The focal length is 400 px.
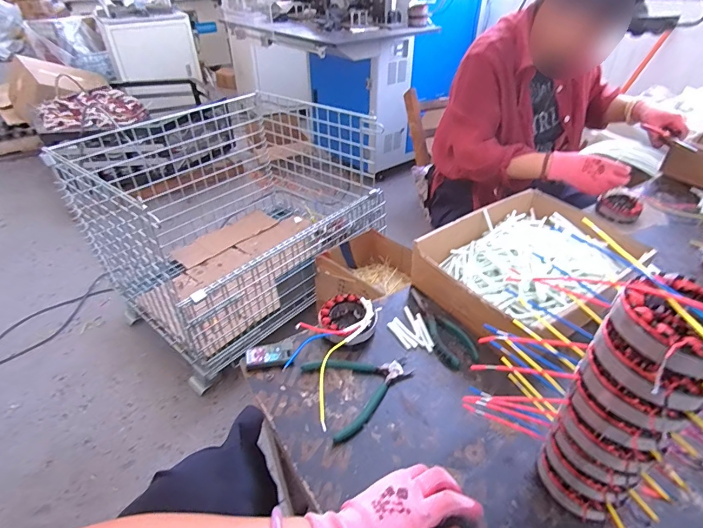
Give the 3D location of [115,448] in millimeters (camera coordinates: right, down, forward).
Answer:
(-637, 497, 1074)

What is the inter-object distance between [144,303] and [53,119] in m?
1.519

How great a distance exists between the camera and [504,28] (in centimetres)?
93.5

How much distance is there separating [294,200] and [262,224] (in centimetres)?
20.3

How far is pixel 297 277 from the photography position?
1.221m

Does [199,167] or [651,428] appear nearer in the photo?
[651,428]

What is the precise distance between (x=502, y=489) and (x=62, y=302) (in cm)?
167.6

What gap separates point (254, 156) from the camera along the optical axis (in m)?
1.680

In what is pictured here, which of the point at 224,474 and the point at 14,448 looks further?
the point at 14,448

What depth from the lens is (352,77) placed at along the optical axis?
2.141m

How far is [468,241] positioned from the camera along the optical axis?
727 mm

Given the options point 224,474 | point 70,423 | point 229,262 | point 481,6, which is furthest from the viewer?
point 481,6

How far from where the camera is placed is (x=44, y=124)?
201.2 cm

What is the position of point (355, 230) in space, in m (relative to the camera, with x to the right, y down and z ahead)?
(0.014, -0.116, 1.370)

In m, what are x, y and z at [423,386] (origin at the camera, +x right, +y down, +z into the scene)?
(0.098, 0.167, 0.543)

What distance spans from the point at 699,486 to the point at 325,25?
5.812 feet

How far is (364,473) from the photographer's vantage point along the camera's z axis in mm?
454

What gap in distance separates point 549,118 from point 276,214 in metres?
1.122

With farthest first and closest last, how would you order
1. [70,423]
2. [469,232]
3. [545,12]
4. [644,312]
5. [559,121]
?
[70,423] > [559,121] > [545,12] > [469,232] > [644,312]

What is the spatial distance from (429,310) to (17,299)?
1761 millimetres

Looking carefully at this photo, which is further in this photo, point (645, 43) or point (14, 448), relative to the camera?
point (645, 43)

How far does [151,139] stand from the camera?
140.6cm

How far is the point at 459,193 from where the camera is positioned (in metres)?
1.098
